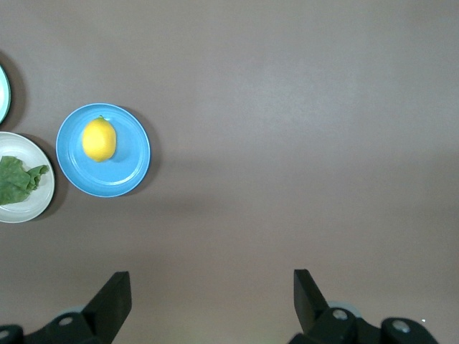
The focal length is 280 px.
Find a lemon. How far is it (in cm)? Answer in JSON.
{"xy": [99, 140], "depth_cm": 52.9}
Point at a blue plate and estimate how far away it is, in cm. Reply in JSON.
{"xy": [126, 175], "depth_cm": 59.6}
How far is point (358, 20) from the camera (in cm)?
55.4
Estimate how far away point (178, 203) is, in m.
0.618
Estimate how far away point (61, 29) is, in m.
0.564
